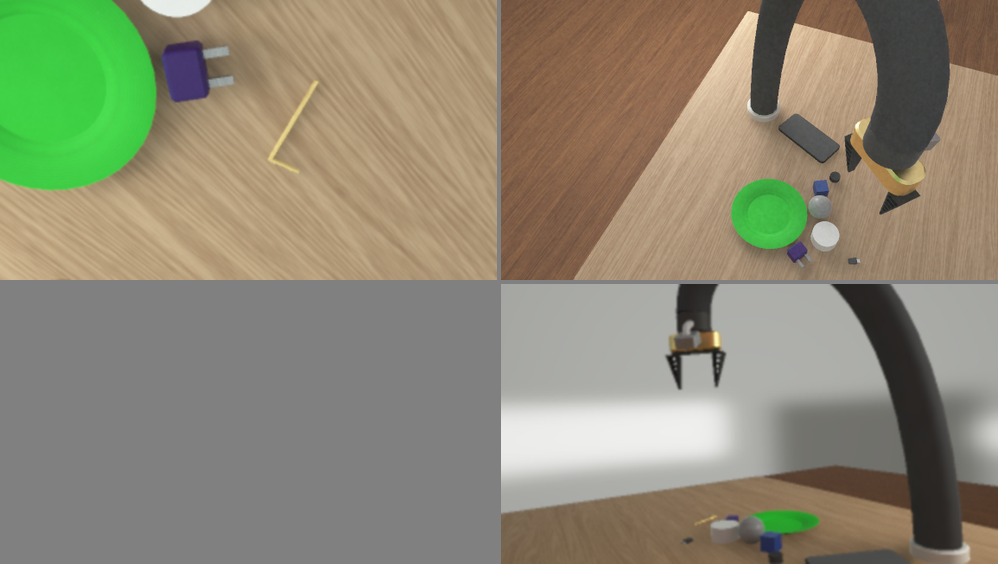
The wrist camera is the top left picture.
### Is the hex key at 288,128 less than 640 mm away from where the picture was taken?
Yes

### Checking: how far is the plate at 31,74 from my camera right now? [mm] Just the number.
402

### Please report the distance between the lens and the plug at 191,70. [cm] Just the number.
38.2

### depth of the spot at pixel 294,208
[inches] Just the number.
18.3

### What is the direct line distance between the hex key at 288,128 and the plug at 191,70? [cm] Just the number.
9.3

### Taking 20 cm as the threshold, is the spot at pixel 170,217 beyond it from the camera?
Yes

